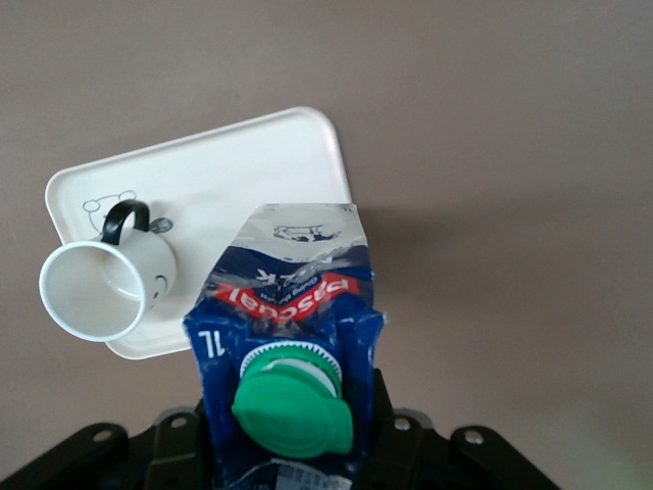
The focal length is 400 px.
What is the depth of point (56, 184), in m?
0.409
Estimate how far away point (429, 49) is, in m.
0.372
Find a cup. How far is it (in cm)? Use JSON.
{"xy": [100, 283], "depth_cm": 42.0}
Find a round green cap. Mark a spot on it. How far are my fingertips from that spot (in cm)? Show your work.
Where the fingertips would meet: pixel (303, 390), depth: about 16.4 cm
Round green cap: pixel (289, 407), depth: about 10.2 cm
Ahead = object depth - fingertip depth = 10.2 - 16.4 = -6.2 cm
Right of the fingertips: about 0.0 cm
Down from the fingertips: about -1.8 cm
Distance = sqrt(ahead^2 + right^2 + down^2) = sqrt((-6.2)^2 + 0.0^2 + (-1.8)^2) = 6.5 cm
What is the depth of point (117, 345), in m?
0.456
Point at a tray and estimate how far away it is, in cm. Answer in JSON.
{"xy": [202, 181], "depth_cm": 40.8}
